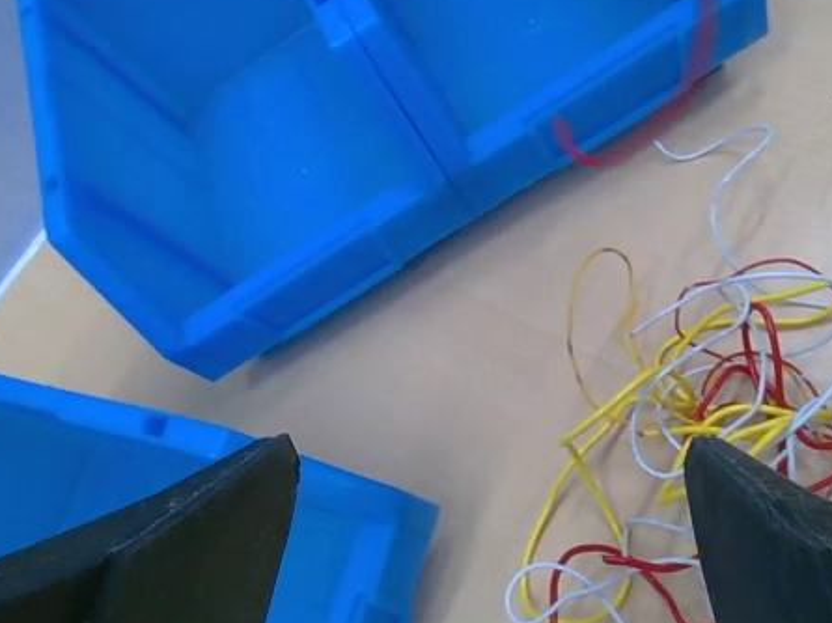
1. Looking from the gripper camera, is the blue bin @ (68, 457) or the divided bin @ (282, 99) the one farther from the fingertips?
The divided bin.
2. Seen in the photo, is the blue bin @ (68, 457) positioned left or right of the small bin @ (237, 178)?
Left.
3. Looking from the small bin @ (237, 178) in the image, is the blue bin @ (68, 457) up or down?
Down.
